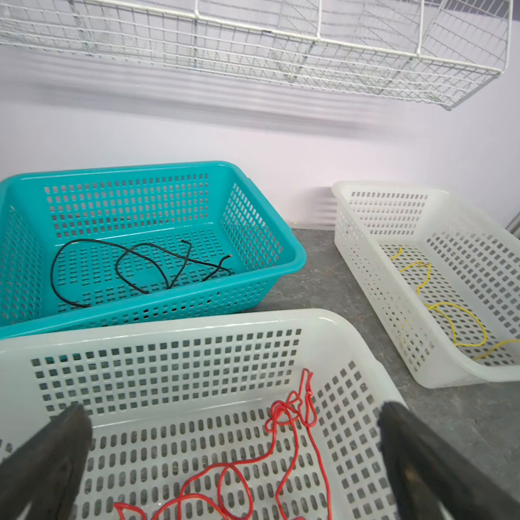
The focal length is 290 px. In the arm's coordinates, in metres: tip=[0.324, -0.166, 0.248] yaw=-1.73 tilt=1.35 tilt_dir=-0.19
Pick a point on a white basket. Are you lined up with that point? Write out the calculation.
White basket: pixel (167, 326)
Going straight down, the gripper lands: below the picture
Error right in the picture ≈ -0.036 m
Error up in the picture ≈ 0.128 m
Picture right, in the arm's axes = (cos(yaw), sin(yaw)) = (cos(-1.73), sin(-1.73)) = (-0.159, -0.987)
Picture up, in the arm's axes = (-sin(yaw), cos(yaw)) = (0.987, -0.159)
Move = error right × picture right + error up × picture up = -0.036 × (-0.159, -0.987) + 0.128 × (0.987, -0.159) = (0.132, 0.015) m
New position = tip + move = (0.324, -0.166) + (0.132, 0.015) = (0.456, -0.151) m
Length of the move = √(0.132² + 0.015²) = 0.133 m
Lined up (within 0.02 m)? 0.133 ≥ 0.02, so no
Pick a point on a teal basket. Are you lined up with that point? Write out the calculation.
Teal basket: pixel (122, 174)
Going straight down, the gripper lands: below the picture
Error right in the picture ≈ -0.142 m
Error up in the picture ≈ 0.385 m
Picture right, in the arm's axes = (cos(yaw), sin(yaw)) = (cos(-1.73), sin(-1.73)) = (-0.159, -0.987)
Picture up, in the arm's axes = (-sin(yaw), cos(yaw)) = (0.987, -0.159)
Move = error right × picture right + error up × picture up = -0.142 × (-0.159, -0.987) + 0.385 × (0.987, -0.159) = (0.403, 0.079) m
New position = tip + move = (0.324, -0.166) + (0.403, 0.079) = (0.727, -0.087) m
Length of the move = √(0.403² + 0.079²) = 0.411 m
Lined up (within 0.02 m)? 0.411 ≥ 0.02, so no
